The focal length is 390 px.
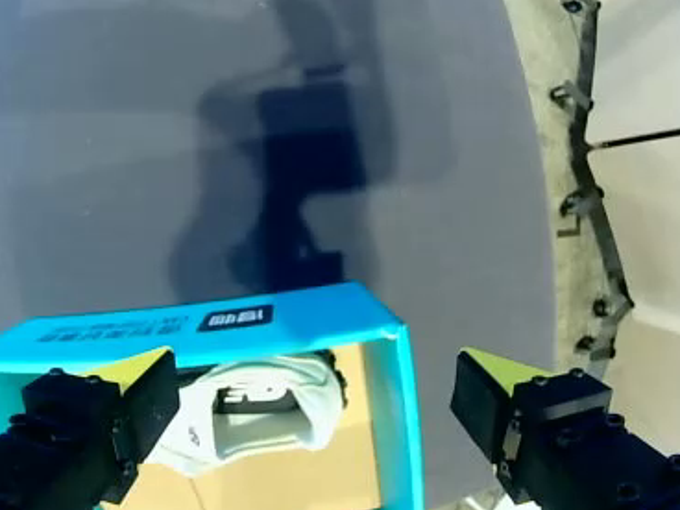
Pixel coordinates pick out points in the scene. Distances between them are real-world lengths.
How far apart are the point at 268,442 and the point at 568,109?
148.6cm

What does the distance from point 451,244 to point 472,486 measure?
33.5cm

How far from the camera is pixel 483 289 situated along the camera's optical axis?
0.399 metres

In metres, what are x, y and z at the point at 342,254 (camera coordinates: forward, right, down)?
(0.370, 0.003, -0.001)

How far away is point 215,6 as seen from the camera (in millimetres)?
320

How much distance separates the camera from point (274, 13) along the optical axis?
1.086 feet

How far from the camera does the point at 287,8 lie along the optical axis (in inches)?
13.07

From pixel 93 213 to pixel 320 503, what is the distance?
0.405 meters

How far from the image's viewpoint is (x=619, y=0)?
3.156ft

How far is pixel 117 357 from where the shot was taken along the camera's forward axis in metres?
0.220

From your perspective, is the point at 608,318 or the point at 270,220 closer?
the point at 270,220

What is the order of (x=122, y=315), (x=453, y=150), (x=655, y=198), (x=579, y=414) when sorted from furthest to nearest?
(x=655, y=198)
(x=453, y=150)
(x=122, y=315)
(x=579, y=414)

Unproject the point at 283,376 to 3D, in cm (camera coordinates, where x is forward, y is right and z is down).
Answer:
(28.3, -4.1, 9.2)

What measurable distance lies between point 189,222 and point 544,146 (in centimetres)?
128.9

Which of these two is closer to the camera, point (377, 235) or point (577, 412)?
point (577, 412)

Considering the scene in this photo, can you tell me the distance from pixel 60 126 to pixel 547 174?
1402mm

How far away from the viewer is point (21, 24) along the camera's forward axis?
0.280 metres

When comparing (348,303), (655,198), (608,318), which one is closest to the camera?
(348,303)

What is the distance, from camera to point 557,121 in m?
1.224

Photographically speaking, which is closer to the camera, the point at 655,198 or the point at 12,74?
the point at 12,74

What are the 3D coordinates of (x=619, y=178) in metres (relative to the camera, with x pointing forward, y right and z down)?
(1.035, 0.933, -0.219)

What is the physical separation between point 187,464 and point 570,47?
1.719 meters

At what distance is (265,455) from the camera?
1.244ft
